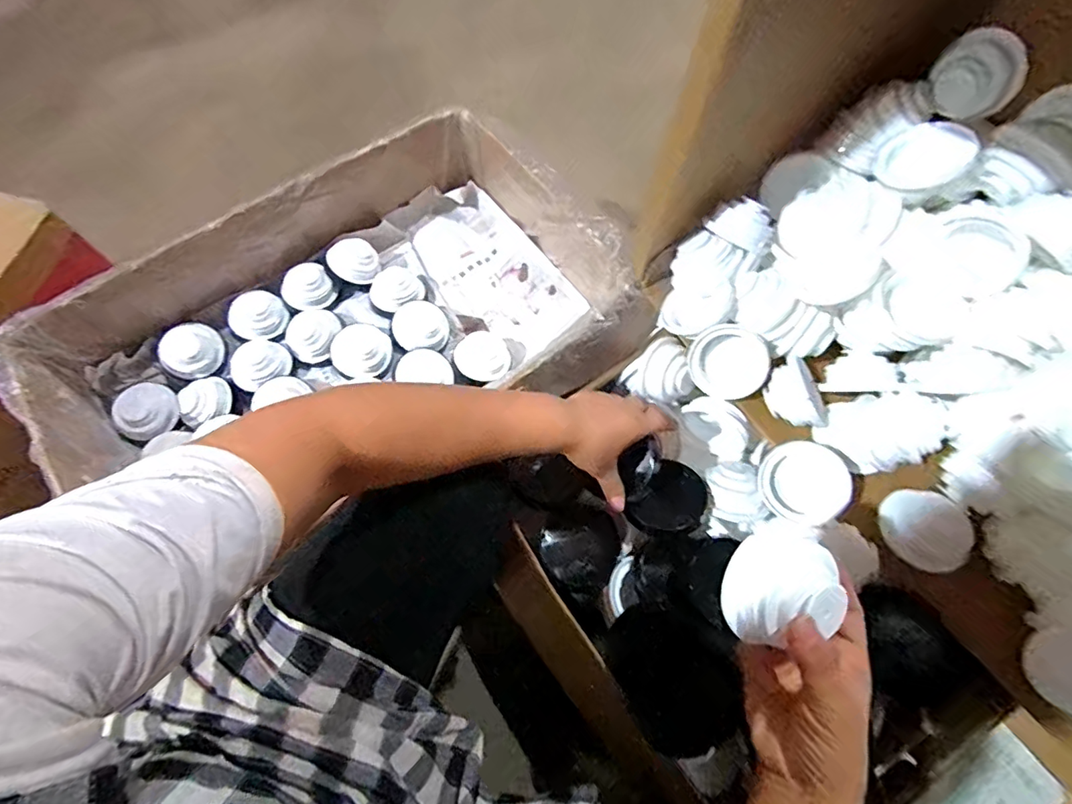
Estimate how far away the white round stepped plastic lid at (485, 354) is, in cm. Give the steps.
Endpoints: (452, 357), (511, 357)
Physical span ≈ 9.1 cm
Span in pixels = 511 - 452 = 59 px
Focal length ≈ 520 px
Distance from the camera = focal length * physical span / span in pixels = 520 * 9.1 / 59 = 80.2 cm
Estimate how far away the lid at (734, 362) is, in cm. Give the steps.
Endpoints: (687, 361), (772, 361)
Physical span ≈ 9.7 cm
Span in pixels = 772 - 687 = 85 px
Distance from the camera = focal length * physical span / span in pixels = 520 * 9.7 / 85 = 59.3 cm
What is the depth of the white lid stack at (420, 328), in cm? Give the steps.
Endpoints: (391, 326), (450, 326)
Physical span ≈ 9.2 cm
Span in pixels = 450 - 391 = 59 px
Distance from the camera = focal length * physical span / span in pixels = 520 * 9.2 / 59 = 81.1 cm
